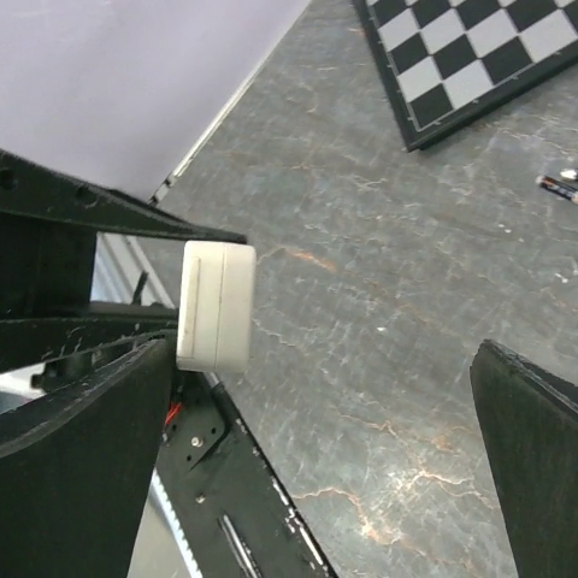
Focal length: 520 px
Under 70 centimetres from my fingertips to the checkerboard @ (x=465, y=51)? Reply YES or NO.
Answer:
YES
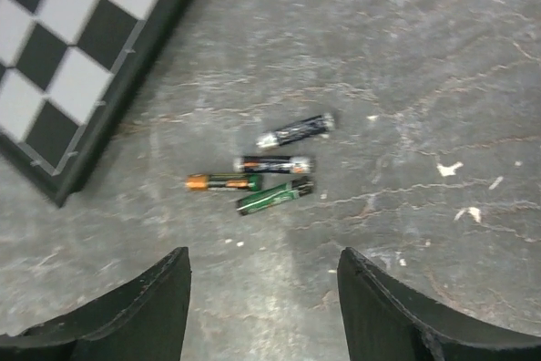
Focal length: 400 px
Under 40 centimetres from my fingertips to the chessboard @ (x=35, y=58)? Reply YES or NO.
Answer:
YES
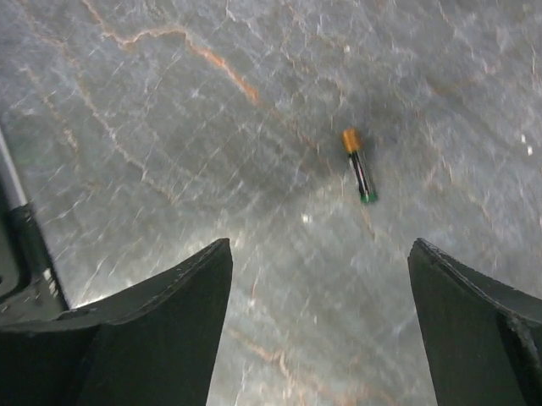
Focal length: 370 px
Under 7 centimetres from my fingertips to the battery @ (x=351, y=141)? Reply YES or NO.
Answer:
NO
